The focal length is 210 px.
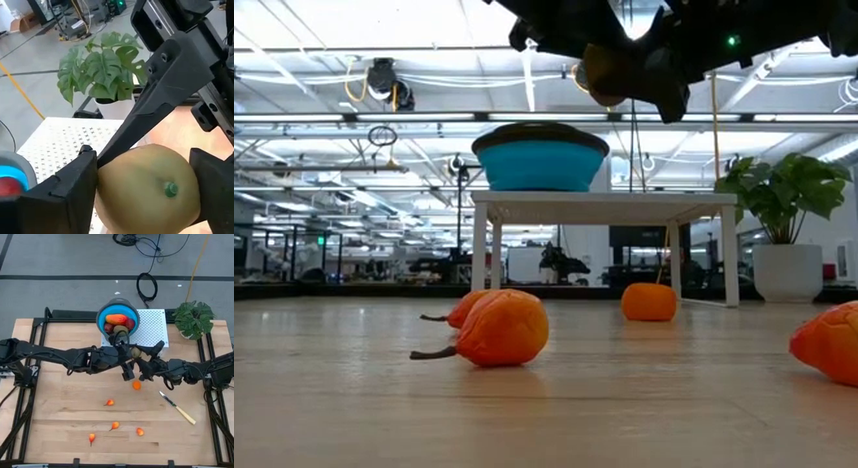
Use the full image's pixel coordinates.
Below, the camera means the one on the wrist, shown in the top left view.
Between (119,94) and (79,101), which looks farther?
(79,101)

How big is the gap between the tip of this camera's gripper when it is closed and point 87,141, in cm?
23.1

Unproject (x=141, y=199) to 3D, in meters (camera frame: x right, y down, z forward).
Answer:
(0.009, 0.032, 0.080)

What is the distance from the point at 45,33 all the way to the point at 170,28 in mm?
6025

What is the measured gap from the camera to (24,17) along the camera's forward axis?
5937mm

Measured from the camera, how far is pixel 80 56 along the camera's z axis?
1.341 ft

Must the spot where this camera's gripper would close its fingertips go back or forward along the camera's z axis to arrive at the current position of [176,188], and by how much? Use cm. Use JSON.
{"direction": "back", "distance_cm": 2.7}

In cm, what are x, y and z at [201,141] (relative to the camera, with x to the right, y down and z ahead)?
(17.4, 5.0, 42.6)

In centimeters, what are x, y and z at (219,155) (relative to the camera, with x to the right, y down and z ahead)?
(19.6, 7.2, 38.9)

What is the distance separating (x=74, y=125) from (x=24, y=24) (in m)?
6.756

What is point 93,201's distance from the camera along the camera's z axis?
9.1 centimetres

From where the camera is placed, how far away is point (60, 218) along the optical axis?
0.191 ft

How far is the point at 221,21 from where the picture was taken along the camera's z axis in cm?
273.1

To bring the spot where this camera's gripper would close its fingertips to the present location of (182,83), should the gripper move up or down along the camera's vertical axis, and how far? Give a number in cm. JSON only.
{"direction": "up", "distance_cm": 3.7}

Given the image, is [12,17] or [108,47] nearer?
[108,47]

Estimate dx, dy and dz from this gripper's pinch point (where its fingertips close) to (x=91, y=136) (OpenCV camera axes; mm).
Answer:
(-56, 11, 232)

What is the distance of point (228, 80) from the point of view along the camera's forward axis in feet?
0.378

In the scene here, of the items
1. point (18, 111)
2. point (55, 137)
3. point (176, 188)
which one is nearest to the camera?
point (176, 188)

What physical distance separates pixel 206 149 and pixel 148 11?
0.346m

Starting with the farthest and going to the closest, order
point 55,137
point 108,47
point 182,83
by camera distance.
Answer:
1. point 108,47
2. point 55,137
3. point 182,83

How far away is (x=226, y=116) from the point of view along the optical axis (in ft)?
0.406

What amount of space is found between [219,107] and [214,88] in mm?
12

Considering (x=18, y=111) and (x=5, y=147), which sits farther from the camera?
(x=18, y=111)

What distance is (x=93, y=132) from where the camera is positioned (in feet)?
1.131

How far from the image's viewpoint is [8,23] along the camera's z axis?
20.524ft

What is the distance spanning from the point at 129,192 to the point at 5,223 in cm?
5.3

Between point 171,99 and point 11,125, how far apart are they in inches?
110.56
